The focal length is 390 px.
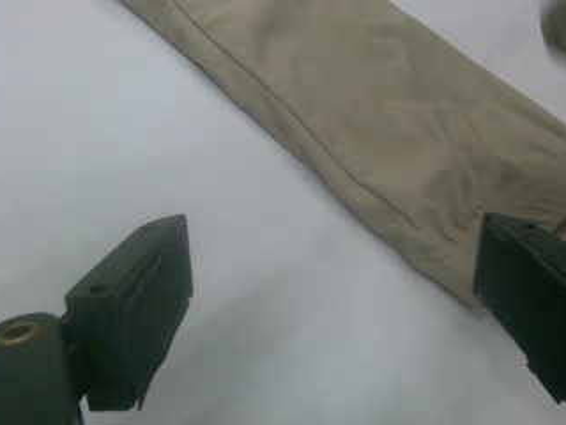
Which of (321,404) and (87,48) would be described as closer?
(321,404)

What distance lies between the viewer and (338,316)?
145 mm

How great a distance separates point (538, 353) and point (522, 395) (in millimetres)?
84

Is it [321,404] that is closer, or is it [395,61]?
[321,404]

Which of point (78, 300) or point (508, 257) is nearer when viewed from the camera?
point (78, 300)

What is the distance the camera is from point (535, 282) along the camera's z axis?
0.07 meters

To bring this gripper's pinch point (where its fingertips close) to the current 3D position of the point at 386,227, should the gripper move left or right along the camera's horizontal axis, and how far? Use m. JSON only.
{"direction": "right", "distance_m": 0.033}

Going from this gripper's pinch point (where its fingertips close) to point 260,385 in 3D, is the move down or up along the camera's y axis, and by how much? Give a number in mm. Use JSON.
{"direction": "down", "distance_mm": 49}

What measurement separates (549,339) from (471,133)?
6.94 inches

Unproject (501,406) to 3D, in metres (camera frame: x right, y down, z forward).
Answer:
(0.079, 0.070, 0.135)

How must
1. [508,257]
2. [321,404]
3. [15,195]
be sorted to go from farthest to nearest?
[15,195]
[321,404]
[508,257]

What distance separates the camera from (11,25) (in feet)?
0.68

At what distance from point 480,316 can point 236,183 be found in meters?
0.12

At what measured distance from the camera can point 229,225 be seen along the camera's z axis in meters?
0.16

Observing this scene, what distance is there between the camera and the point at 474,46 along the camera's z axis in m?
0.29

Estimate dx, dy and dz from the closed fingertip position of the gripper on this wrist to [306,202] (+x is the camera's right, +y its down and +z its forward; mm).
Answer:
(-3, -12, 60)

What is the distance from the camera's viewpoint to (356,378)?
13.2cm

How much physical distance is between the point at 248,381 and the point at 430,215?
4.41 inches

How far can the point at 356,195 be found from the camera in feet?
0.58

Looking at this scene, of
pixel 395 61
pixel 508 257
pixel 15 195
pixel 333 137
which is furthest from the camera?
pixel 395 61

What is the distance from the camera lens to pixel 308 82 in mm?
218

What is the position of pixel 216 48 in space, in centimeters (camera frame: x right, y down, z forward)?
(-3.7, -9.1, 21.4)

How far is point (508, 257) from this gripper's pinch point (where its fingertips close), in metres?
0.05

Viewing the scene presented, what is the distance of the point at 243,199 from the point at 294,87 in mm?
81

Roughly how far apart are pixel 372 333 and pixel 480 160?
12.5 centimetres

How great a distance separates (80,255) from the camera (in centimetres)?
14.1

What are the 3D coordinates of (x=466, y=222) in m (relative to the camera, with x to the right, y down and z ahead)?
(0.087, 0.005, 0.180)
